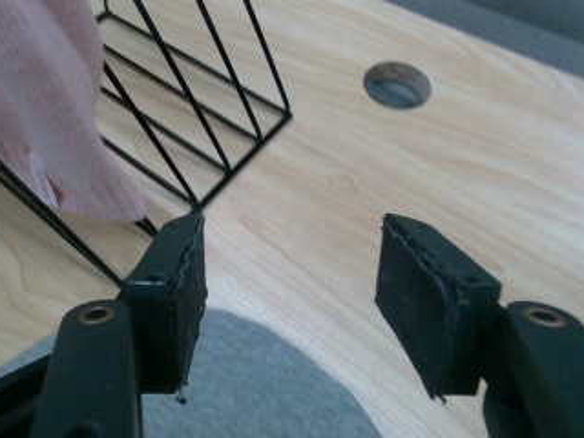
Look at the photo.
distance from camera to the spot at (327, 287) (cm): 22.2
point-to-point distance the spot at (488, 55)–the spot at (384, 75) (cm): 8.7
the spot at (488, 55) distance to camera (cm): 32.0
the spot at (291, 86) depth (from camera) (cm): 29.3
